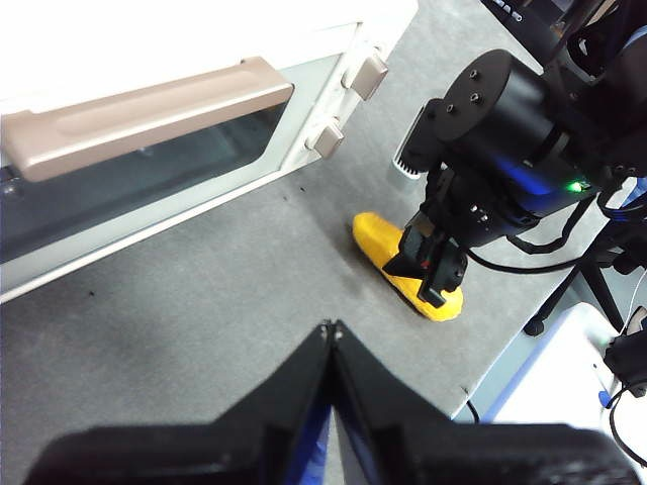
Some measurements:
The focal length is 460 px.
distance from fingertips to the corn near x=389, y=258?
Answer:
30.9 cm
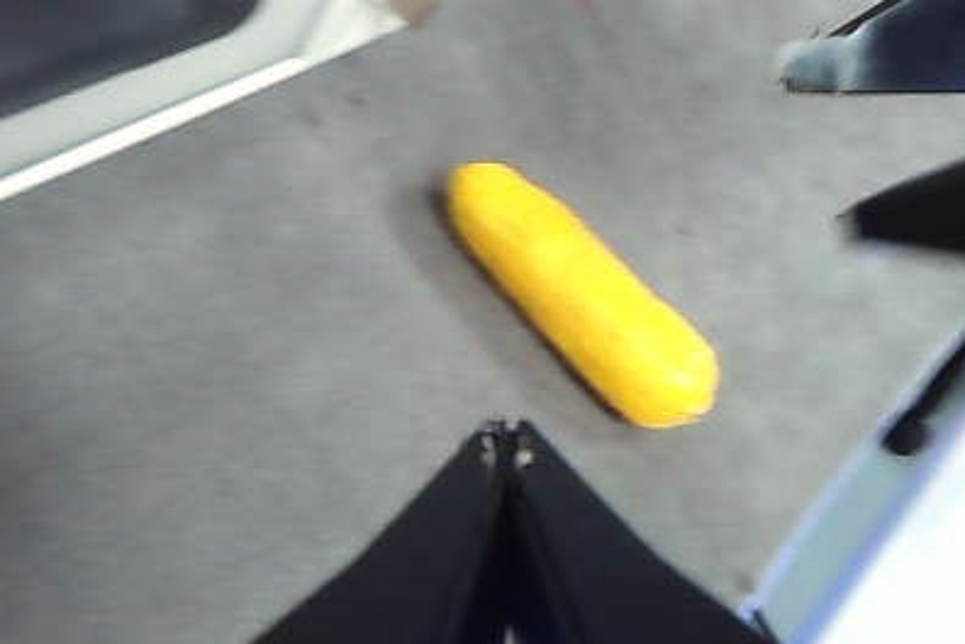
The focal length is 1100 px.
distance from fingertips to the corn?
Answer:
30.8 cm
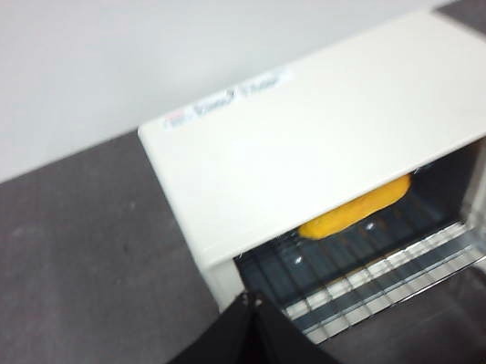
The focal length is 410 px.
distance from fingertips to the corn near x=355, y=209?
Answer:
26.9 cm
